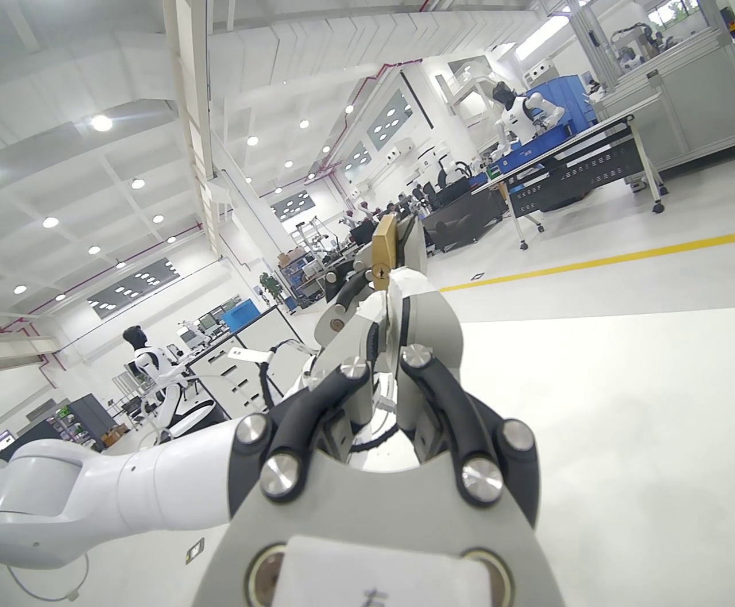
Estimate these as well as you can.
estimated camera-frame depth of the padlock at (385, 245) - 0.2 m
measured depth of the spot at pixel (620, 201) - 2.4 m
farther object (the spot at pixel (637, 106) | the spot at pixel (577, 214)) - The spot at pixel (577, 214)
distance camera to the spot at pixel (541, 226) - 2.9 m
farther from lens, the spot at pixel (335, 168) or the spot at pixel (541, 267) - The spot at pixel (335, 168)
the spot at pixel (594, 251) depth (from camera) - 2.0 m
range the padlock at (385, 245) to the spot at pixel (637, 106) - 2.6 m
